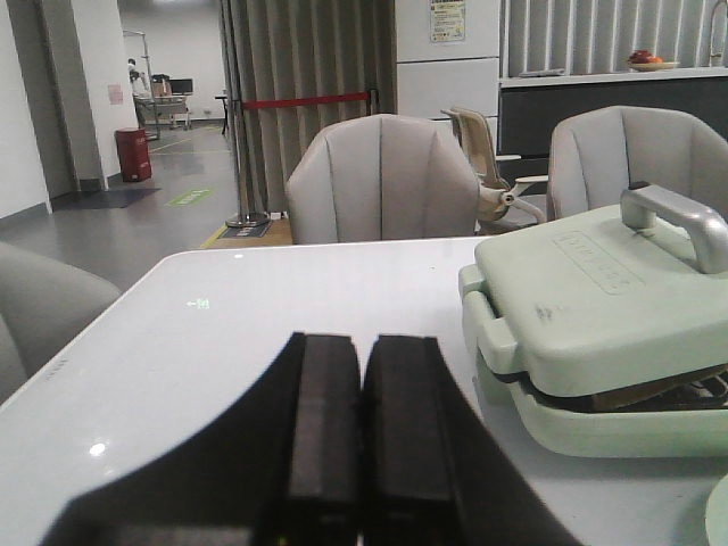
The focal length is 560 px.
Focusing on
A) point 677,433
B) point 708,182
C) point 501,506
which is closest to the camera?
point 501,506

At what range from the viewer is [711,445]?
0.356m

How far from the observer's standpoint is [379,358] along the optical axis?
4.06 inches

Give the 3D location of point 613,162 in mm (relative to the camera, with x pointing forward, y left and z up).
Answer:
(1389, -615, 212)

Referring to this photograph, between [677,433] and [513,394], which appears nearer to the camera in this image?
[677,433]

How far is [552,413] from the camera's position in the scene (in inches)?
14.07

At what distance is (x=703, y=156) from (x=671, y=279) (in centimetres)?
113.4

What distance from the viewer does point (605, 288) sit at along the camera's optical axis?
401 mm

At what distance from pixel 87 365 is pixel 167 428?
0.568 ft

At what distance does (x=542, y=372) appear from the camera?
35.6 centimetres

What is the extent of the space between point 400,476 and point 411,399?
0.059 feet

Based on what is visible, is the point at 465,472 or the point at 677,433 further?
the point at 677,433

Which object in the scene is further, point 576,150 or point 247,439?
point 576,150

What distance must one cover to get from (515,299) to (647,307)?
0.093 m

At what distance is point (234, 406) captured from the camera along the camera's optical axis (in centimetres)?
8.6

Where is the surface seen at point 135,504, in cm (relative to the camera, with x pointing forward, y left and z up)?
(6.3, 2.6, -2.9)

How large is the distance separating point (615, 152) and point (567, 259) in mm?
1063

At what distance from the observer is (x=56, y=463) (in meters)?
0.434

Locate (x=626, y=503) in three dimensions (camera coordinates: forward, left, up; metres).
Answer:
(0.359, -0.167, -0.163)

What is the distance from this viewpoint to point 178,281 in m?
0.818

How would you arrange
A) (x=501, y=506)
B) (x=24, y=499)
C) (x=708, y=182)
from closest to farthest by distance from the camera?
(x=501, y=506), (x=24, y=499), (x=708, y=182)

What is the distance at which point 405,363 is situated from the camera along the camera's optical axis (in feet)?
0.336

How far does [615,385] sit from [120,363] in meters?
0.477
